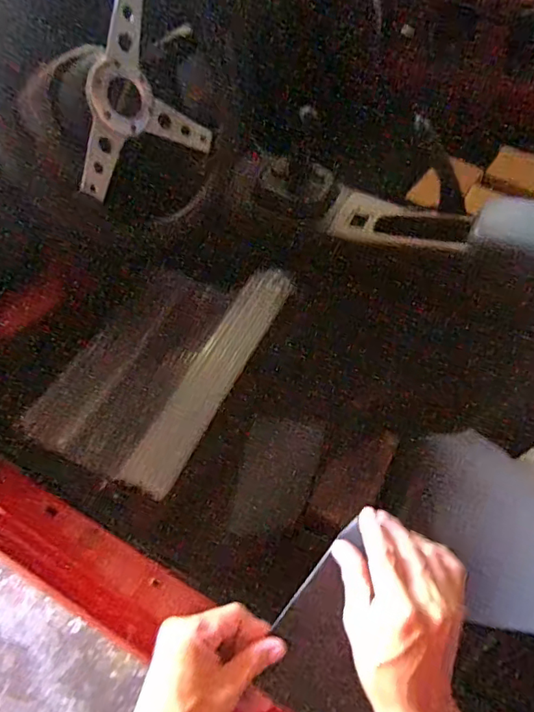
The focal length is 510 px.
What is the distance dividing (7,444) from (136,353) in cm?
27.7

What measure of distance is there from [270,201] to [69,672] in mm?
1218

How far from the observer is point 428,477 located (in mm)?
836

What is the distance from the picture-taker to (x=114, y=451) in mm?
1059

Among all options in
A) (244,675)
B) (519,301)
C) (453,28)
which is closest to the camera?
(244,675)

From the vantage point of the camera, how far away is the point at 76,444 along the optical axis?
101.2cm

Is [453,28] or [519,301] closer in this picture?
[519,301]

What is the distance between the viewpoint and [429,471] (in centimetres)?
83.8

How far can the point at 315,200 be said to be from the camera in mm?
1048

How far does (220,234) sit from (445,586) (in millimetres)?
819

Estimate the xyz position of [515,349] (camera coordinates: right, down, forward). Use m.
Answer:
(0.419, -0.011, 0.851)

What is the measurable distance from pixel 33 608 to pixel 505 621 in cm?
121.2

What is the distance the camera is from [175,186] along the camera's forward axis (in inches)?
38.09

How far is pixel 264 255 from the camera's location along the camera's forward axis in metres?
1.067

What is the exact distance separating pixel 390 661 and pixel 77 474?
2.697 feet

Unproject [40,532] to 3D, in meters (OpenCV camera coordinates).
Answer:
(-0.407, 0.316, 0.953)

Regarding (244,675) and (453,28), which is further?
(453,28)

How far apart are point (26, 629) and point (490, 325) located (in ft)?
4.427

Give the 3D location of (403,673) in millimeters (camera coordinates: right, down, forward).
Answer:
(87, 201, 331)

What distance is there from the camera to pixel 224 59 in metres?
0.805

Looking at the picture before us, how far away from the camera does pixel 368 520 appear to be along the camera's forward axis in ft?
1.259

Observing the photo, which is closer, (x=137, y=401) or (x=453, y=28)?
(x=137, y=401)

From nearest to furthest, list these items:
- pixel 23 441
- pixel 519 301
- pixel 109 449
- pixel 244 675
1. pixel 244 675
2. pixel 519 301
3. pixel 23 441
4. pixel 109 449
